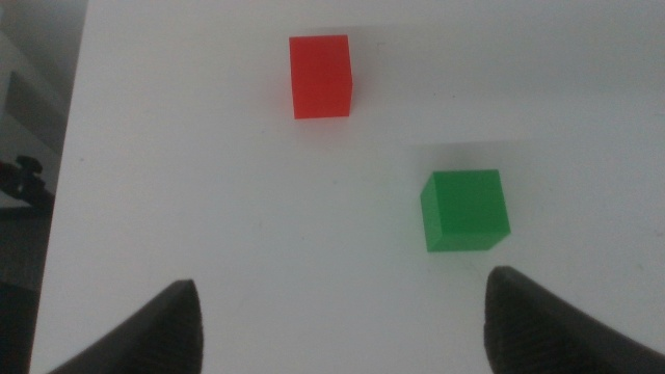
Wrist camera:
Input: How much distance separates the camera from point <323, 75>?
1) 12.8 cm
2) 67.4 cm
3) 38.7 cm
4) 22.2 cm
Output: 3)
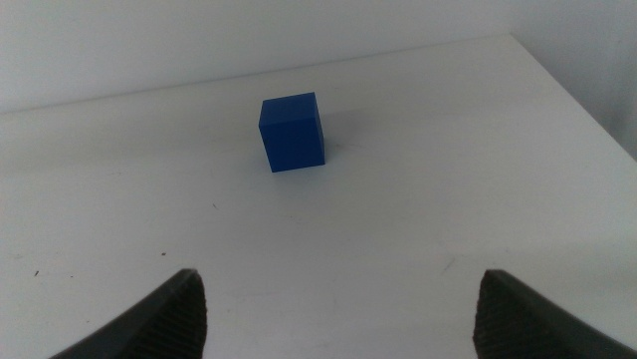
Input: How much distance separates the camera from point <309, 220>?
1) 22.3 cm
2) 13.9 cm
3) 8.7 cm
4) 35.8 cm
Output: 4)
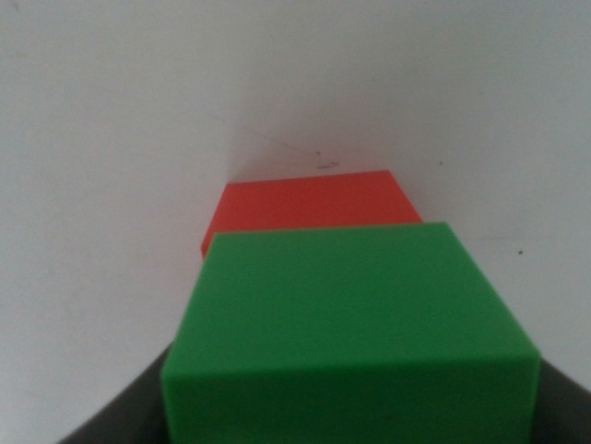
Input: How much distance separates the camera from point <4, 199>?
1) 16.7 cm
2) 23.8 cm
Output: 1)
